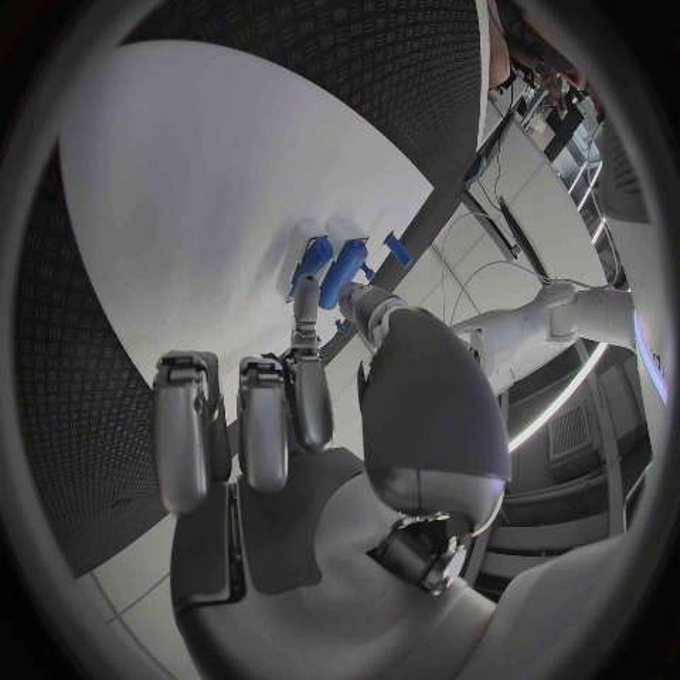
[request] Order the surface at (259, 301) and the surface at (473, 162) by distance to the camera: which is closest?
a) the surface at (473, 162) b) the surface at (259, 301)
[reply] b)
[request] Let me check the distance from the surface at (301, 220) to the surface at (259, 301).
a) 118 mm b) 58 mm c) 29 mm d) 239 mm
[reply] b)
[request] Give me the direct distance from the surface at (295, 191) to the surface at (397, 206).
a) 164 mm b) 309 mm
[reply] a)
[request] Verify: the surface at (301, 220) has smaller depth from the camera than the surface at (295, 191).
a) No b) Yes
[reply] a)
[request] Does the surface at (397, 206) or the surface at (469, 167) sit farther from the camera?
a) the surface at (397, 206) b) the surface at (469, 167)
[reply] b)
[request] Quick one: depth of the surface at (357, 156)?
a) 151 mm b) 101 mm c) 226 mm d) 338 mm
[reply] b)
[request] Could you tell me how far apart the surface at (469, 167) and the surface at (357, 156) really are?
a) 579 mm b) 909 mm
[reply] a)
